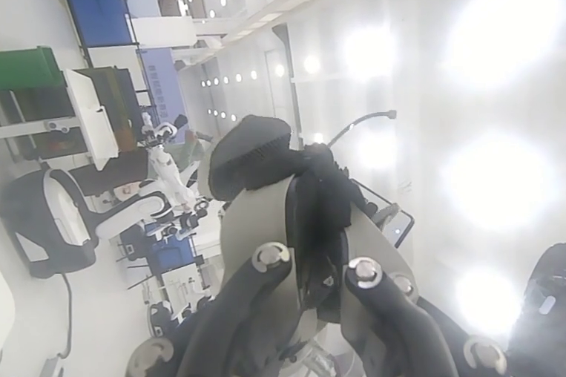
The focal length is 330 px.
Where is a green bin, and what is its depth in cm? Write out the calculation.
Position in the image: (33, 67)
Edges: (3, 51), (6, 89)
Span in pixels = √((6 - 3)² + (89 - 51)²) = 38 px
True span ≈ 22.1 cm
Distance = focal length × true span / span in pixels = 330 × 22.1 / 38 = 191.9 cm
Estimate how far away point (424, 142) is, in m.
7.831
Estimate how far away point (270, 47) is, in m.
11.774
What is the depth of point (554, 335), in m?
0.478
